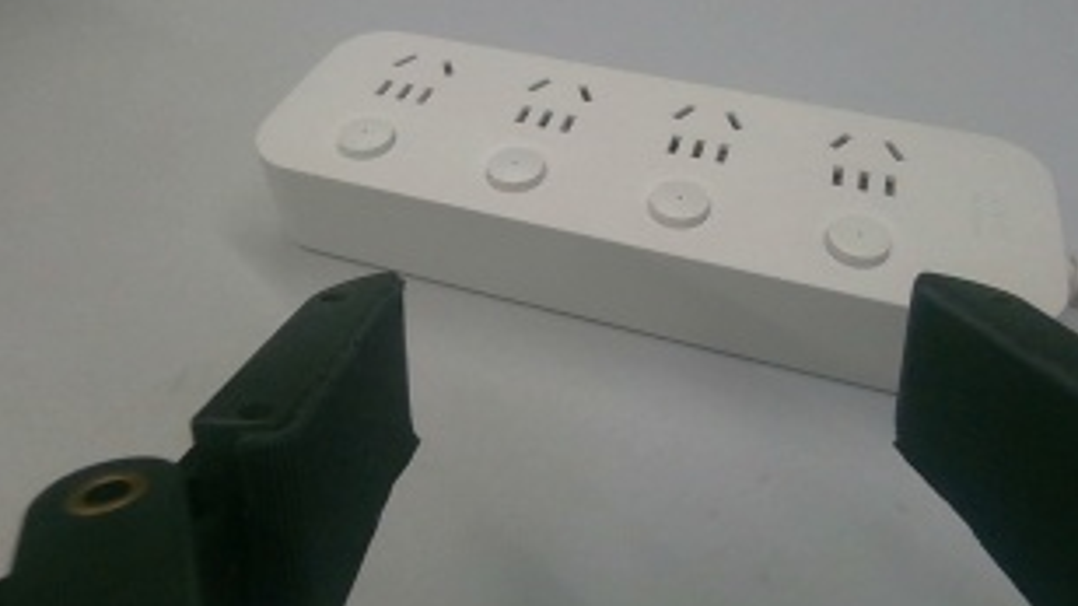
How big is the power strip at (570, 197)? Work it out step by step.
Physical size ≈ 19.5 cm
Edges: (262, 142), (1065, 285)
Size in pixels = √((1065 − 262)² + (285 − 142)²) = 816 px
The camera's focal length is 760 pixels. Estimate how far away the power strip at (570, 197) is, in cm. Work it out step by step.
Depth = focal length × physical size ÷ size in pixels = 760 × 19.5 ÷ 816 = 18.2 cm
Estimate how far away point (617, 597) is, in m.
0.153
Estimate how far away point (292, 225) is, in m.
0.209
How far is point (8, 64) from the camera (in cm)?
27.7
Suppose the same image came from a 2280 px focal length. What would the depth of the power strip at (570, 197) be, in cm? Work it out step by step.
Depth = focal length × physical size ÷ size in pixels = 2280 × 19.5 ÷ 816 = 54.5 cm
